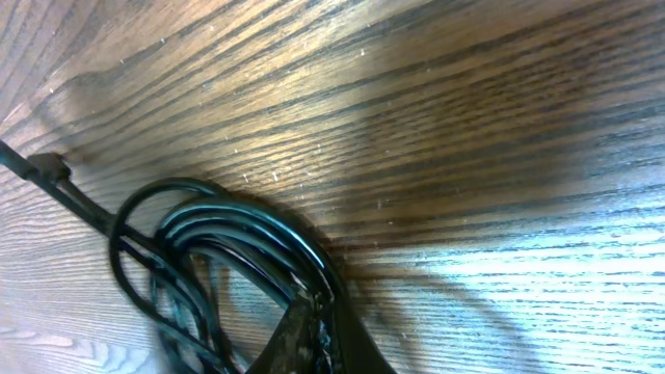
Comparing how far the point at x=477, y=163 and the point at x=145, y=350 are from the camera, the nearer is the point at x=477, y=163.
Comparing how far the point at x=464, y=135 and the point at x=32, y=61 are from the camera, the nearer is the point at x=464, y=135.
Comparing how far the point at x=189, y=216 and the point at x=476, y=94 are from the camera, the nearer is the point at x=476, y=94.
